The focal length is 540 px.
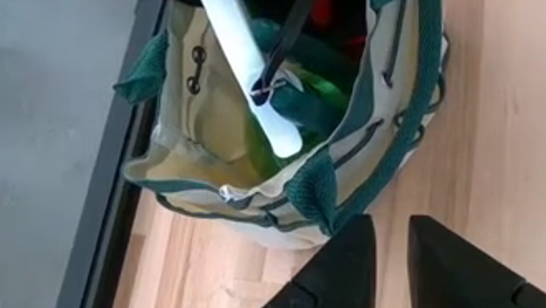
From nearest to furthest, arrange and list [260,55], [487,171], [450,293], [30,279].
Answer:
[450,293] < [260,55] < [487,171] < [30,279]

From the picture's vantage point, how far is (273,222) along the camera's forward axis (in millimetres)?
261

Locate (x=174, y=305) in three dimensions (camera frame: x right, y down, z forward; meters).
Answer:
(-0.072, 0.113, 0.412)

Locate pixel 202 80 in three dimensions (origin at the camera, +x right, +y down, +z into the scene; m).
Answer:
(-0.036, -0.039, 0.288)

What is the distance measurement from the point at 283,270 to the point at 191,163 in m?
0.140

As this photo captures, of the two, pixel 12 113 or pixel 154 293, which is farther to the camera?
pixel 12 113

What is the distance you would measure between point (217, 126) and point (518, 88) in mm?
193

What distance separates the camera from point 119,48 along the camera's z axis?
1.958 metres

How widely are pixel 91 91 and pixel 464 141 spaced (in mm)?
1796

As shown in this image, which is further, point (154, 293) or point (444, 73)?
point (154, 293)

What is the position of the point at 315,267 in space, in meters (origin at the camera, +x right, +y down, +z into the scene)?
(0.007, 0.017, 0.081)

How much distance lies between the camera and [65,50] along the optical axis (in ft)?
6.938

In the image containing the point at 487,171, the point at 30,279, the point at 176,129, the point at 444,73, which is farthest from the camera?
the point at 30,279

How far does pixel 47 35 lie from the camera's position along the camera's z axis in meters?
2.207

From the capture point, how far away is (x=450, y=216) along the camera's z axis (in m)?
0.325

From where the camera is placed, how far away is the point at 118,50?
6.440 ft

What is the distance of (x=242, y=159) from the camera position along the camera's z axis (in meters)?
0.277

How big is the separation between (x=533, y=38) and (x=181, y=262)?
0.301 m

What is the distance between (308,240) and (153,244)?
0.562ft

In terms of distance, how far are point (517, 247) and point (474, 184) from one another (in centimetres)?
4.7

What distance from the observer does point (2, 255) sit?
1896 mm

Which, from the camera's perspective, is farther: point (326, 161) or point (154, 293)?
point (154, 293)

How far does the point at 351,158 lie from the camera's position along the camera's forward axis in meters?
0.238
